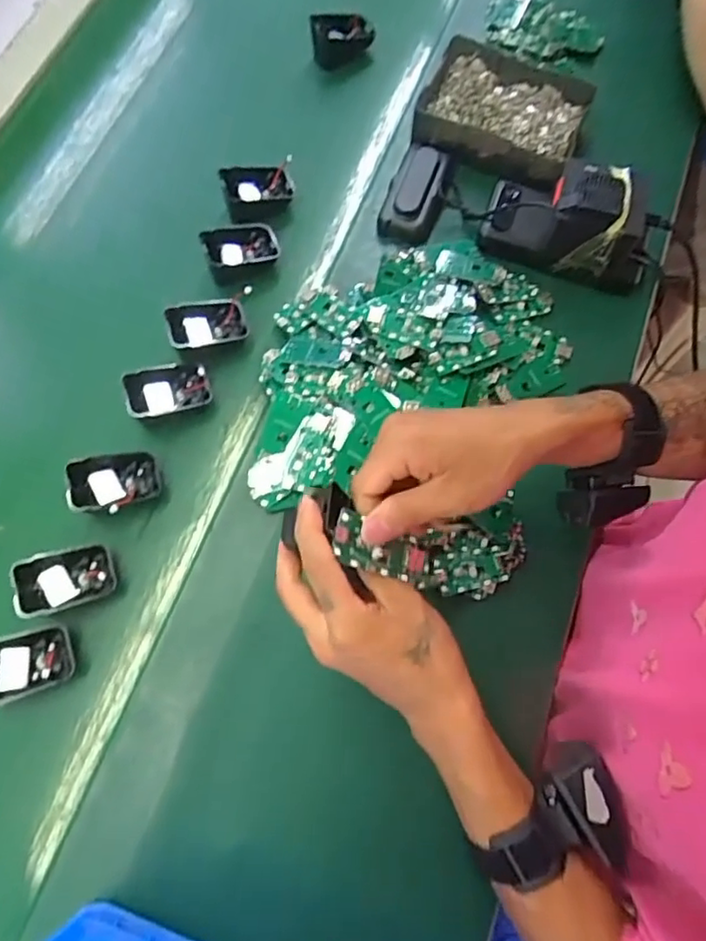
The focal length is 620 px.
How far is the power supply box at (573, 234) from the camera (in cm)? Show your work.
Edge pixels: (481, 226), (648, 226)
Physical span ~ 15.3 cm
Span in the image = 648 - 481 = 167 px
Distance = focal length * physical span / span in the image = 620 * 15.3 / 167 = 56.8 cm
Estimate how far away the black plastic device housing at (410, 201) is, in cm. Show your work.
Edge pixels: (434, 147), (398, 244)
Physical span ~ 10.0 cm
Span in the image = sqrt((434 - 398)**2 + (244 - 147)**2) = 103 px
Distance = focal length * physical span / span in the image = 620 * 10.0 / 103 = 60.2 cm
